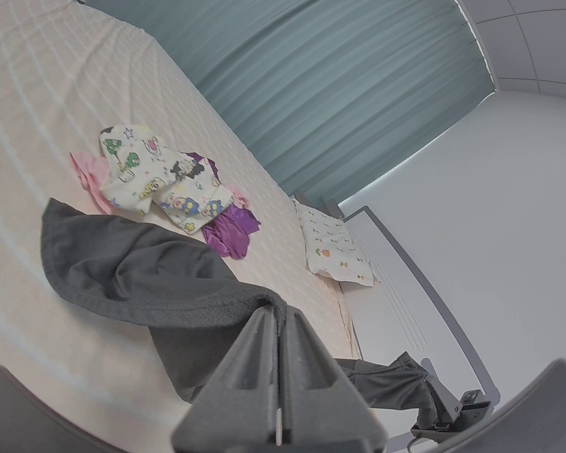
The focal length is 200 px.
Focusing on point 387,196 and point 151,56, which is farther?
point 387,196

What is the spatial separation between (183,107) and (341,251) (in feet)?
3.459

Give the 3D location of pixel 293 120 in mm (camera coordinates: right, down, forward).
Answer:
(86, -849, 1501)

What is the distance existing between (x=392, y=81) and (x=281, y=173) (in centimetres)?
127.0

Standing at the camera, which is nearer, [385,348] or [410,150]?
[385,348]

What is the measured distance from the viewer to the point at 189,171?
38.7cm

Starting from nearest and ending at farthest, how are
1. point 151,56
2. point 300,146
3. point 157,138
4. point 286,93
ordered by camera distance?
point 157,138
point 151,56
point 286,93
point 300,146

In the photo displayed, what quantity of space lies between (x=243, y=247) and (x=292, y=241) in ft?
1.589

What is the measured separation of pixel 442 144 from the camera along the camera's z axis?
144.6cm

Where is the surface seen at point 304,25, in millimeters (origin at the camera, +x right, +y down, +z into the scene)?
(175, -1506, 1092)

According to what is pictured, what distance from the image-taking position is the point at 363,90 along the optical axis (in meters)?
1.372

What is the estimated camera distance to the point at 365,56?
122.1 centimetres

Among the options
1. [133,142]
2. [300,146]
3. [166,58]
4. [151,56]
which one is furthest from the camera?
[300,146]

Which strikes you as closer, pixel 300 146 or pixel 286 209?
pixel 286 209

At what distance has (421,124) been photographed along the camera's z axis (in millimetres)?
1512

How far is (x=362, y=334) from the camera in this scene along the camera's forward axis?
35.11 inches

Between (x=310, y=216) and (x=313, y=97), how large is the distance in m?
0.942

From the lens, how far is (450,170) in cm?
120.5

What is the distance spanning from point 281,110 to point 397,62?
109.5 cm

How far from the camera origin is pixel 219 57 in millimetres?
1191

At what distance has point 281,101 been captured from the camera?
141.4 centimetres

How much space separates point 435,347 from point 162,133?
123.1 cm

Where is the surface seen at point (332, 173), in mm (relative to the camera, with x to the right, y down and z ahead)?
(449, -478, 1771)
